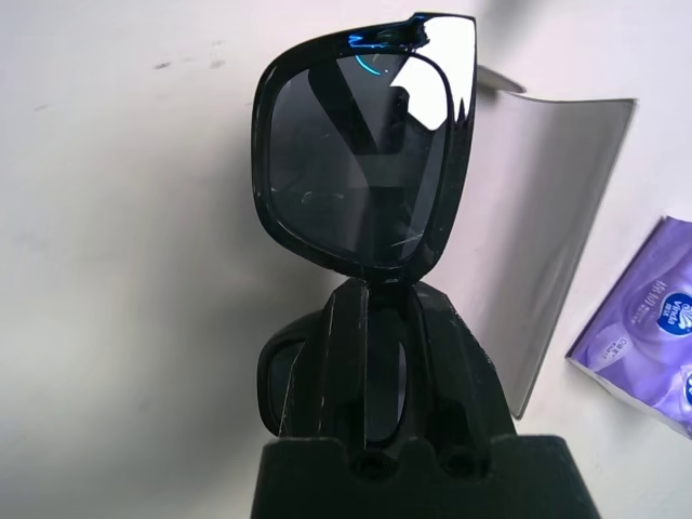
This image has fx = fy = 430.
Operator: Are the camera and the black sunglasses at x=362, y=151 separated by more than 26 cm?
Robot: no
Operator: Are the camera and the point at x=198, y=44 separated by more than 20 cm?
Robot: no
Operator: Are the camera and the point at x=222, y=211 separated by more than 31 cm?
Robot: no
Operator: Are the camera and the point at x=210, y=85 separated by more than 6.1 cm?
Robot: yes
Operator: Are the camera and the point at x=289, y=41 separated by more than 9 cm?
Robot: yes
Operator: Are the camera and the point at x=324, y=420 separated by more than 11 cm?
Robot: no
